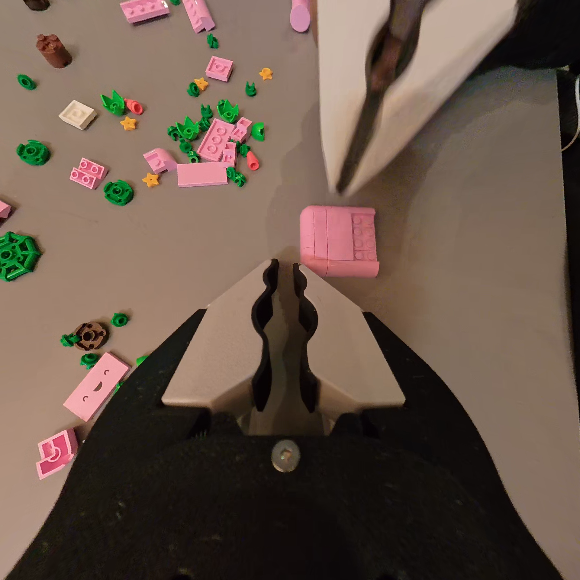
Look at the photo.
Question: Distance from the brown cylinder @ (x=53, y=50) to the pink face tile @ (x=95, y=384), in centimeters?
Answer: 22.6 cm

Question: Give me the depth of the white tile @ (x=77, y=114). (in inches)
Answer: 6.5 in

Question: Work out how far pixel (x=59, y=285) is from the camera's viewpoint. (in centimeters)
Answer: 14.3 cm

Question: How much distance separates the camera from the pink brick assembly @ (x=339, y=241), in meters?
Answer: 0.152 m

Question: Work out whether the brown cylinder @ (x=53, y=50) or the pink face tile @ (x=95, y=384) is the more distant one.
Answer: The brown cylinder

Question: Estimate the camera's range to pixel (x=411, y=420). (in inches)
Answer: 2.4 in

